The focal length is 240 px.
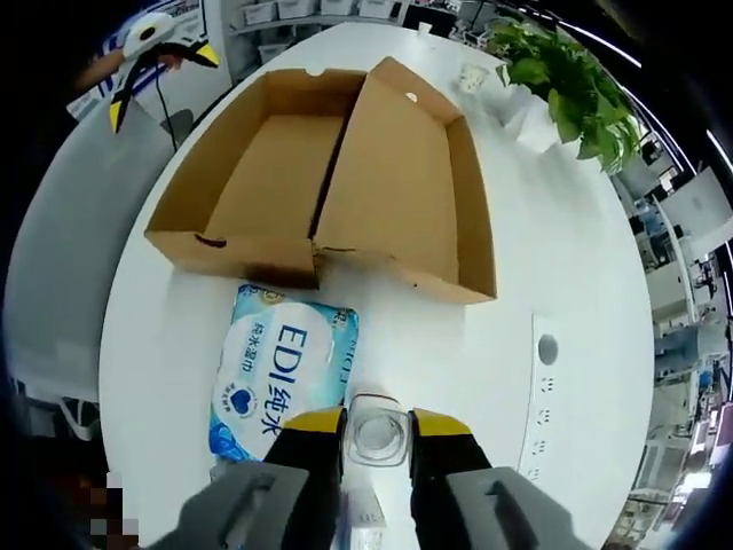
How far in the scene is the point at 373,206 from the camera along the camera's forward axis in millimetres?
176

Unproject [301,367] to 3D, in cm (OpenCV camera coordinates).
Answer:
(-4.8, 4.5, 14.4)

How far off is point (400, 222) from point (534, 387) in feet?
0.808

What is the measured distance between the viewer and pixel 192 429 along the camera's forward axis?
163mm

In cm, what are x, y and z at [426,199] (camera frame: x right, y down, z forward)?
(5.0, -9.9, 22.8)

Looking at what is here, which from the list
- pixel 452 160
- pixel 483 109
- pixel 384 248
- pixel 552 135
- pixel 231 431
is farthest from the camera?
pixel 483 109

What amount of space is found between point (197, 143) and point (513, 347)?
402 millimetres

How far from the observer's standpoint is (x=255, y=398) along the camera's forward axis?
0.424 ft

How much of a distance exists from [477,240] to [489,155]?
0.230 meters

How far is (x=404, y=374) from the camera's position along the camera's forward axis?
0.711 feet

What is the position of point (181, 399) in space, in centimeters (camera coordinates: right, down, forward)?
(-19.9, 10.4, 16.9)

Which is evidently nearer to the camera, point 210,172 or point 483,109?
point 210,172

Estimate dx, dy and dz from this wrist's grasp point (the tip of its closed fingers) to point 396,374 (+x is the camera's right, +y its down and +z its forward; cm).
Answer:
(0.7, 1.6, 8.8)

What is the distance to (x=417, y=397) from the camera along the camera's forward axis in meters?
0.212

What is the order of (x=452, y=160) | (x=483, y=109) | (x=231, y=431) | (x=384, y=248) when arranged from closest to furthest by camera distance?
(x=231, y=431)
(x=384, y=248)
(x=452, y=160)
(x=483, y=109)

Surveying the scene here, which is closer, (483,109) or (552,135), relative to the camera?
(552,135)

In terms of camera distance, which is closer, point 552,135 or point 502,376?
point 502,376

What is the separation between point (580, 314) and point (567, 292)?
45 mm

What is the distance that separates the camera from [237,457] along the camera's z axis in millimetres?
122

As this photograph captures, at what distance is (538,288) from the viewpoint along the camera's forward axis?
0.894 feet

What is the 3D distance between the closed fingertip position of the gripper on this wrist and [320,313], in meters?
0.075

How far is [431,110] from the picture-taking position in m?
0.278

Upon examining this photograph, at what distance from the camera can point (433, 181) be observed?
0.244 metres

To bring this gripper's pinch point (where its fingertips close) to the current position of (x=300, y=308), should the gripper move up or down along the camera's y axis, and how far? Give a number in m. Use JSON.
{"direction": "up", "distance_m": 0.047}

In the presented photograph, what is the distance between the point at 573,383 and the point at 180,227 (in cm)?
51.2

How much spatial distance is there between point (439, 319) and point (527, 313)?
126 millimetres

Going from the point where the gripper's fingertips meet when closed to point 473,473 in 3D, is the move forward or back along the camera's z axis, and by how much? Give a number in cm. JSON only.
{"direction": "back", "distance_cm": 7.8}
